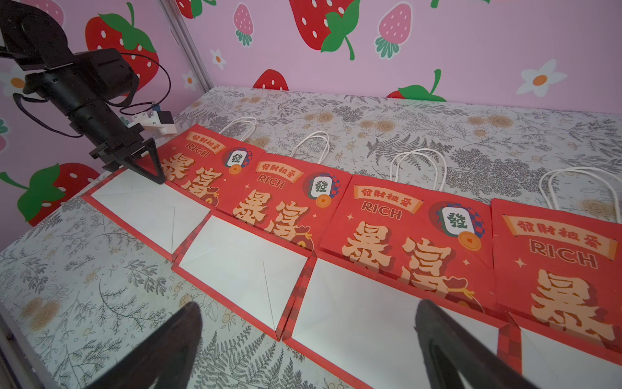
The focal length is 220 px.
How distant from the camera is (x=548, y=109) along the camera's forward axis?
432 mm

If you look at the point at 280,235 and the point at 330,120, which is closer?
the point at 280,235

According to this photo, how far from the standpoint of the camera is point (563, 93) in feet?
1.338

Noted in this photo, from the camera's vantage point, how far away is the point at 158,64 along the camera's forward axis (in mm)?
678

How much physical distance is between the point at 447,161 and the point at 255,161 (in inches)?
14.75

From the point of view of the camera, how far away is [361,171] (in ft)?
1.358

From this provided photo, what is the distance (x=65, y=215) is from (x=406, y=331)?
0.700 m

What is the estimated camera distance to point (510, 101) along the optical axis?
0.451m

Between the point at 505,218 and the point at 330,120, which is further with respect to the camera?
the point at 330,120

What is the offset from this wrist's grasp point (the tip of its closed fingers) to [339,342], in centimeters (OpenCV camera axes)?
(3.6, 11.1, 15.2)

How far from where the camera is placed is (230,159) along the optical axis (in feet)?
1.574

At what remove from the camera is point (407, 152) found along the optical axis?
421 millimetres

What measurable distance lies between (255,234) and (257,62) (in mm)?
538

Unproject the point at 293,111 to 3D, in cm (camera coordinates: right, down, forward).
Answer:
(-3.7, -20.4, 59.7)

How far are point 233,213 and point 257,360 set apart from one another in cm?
21.6

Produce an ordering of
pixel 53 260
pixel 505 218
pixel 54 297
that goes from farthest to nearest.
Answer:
pixel 53 260 > pixel 54 297 > pixel 505 218

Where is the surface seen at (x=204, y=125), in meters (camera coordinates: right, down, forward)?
(-0.297, -0.175, 0.631)

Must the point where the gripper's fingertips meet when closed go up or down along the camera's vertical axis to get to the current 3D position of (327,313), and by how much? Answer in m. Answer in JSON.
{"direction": "down", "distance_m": 0.088}

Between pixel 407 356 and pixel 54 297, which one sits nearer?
pixel 407 356

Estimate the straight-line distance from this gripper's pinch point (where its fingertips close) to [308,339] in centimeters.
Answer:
19.7

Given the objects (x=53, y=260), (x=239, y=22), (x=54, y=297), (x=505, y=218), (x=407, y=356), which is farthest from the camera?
(x=239, y=22)

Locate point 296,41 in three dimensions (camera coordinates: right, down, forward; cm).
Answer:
(-2.7, -36.6, 57.3)

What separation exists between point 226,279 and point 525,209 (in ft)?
1.430

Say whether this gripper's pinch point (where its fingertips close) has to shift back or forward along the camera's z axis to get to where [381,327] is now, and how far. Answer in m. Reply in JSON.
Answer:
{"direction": "forward", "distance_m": 0.146}

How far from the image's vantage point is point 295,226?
0.356m

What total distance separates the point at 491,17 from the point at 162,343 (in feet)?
1.965

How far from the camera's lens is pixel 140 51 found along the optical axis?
0.630 m
